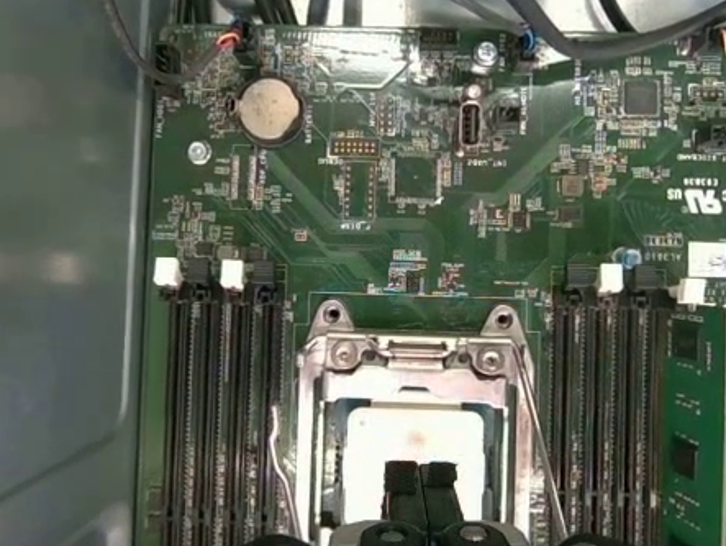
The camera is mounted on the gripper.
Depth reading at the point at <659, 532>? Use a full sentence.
The point at <659, 532> is at a depth of 20.3 centimetres.
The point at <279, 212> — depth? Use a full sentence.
Seen from the camera, the point at <279, 212> lies at a depth of 21.6 centimetres.
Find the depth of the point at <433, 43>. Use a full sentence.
The estimated depth of the point at <433, 43> from the camera is 21.2 centimetres.
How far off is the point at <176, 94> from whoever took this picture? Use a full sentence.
The estimated depth of the point at <176, 94> from the camera is 21.7 centimetres.
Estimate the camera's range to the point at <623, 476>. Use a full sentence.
Measured from the camera, the point at <623, 476> is 20.7 centimetres away.
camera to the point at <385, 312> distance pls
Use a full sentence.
The point at <385, 312> has a depth from the camera of 21.4 centimetres.
